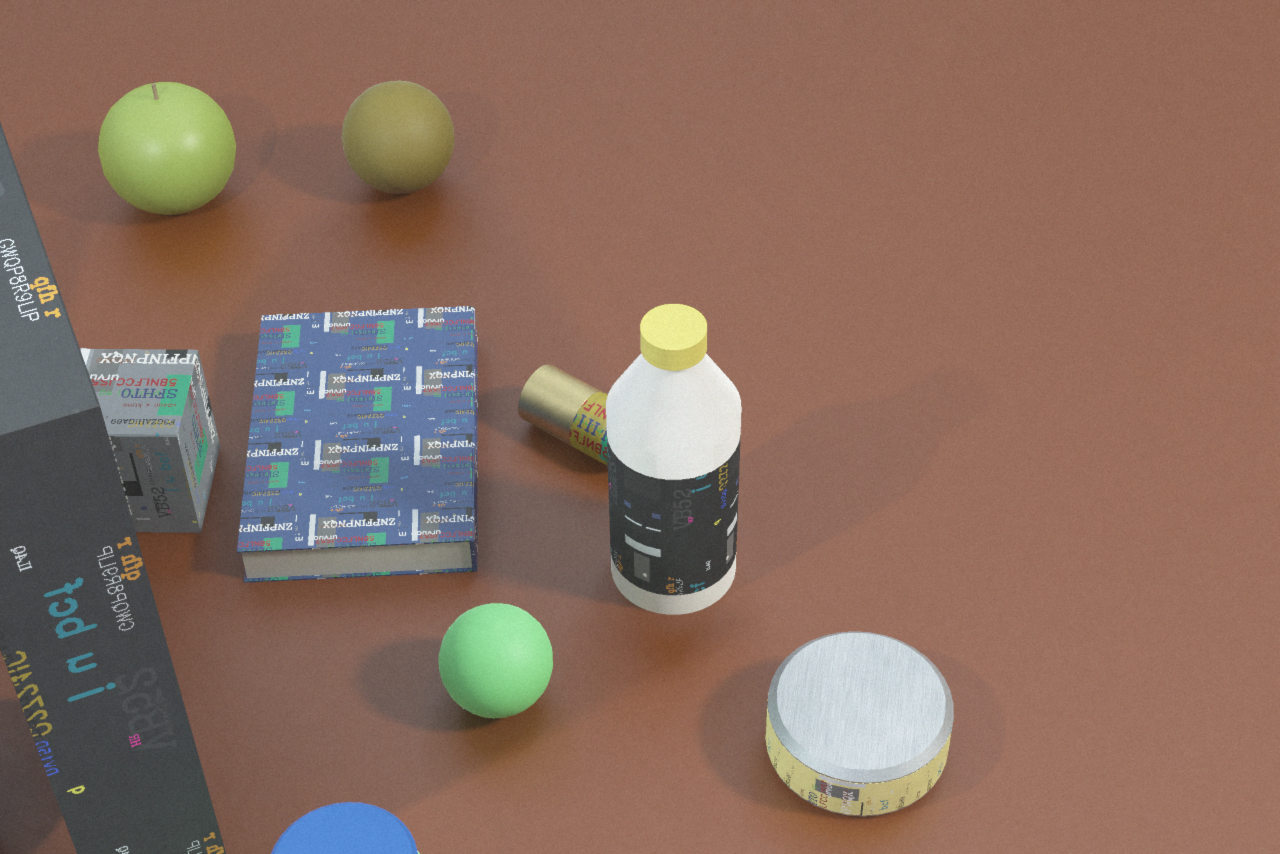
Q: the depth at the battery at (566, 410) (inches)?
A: 43.0 inches
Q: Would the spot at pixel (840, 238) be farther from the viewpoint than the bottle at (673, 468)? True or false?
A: true
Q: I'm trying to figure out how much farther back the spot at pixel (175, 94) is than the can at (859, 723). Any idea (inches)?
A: 10.5 inches
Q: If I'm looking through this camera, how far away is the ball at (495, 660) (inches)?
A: 37.6 inches
